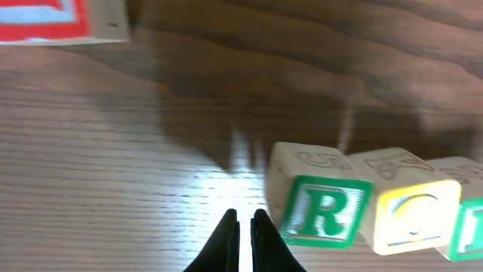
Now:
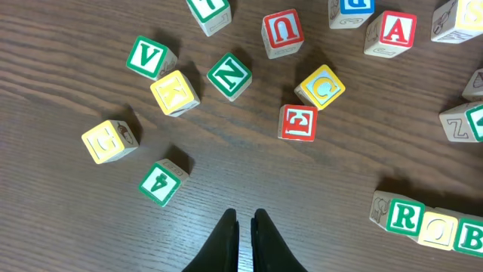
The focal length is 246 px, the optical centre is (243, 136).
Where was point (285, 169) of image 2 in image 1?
[107, 122]
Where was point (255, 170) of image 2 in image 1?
[36, 136]
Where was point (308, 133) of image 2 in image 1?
[63, 10]
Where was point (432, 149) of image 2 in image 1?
[459, 17]
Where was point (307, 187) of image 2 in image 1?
[170, 154]
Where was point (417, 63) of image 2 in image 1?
out of view
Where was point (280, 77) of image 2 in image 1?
out of view
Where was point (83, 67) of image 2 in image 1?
out of view
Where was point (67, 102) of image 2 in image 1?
out of view
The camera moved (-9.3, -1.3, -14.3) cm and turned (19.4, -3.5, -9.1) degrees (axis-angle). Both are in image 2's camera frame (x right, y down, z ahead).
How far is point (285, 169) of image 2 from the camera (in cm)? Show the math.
Same point in image 1: (107, 122)
Lens distortion: small
Without the rotation = (107, 122) rotated by (-19.4, 3.5, 9.1) degrees = (120, 185)
Disparity in x = 120 − 285 = -165 px
Pixels from centre = 120 − 243 = -123 px
Depth = (focal length × move right − pixels from centre × move ahead) / disparity = (246 × (-9.3) − (-123) × (-14.3)) / (-165) = (-2287.8 − 1758.9) / (-165) = -4046.7 / (-165) = 24.5 cm
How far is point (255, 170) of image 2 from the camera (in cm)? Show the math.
Same point in image 1: (36, 136)
Lens distortion: small
Without the rotation = (36, 136) rotated by (-19.4, 3.5, 9.1) degrees = (50, 188)
Disparity in x = 50 − 255 = -205 px
Pixels from centre = 50 − 243 = -193 px
Depth = (focal length × move right − pixels from centre × move ahead) / disparity = (246 × (-9.3) − (-193) × (-14.3)) / (-205) = (-2287.8 − 2759.9) / (-205) = -5047.7 / (-205) = 24.6 cm
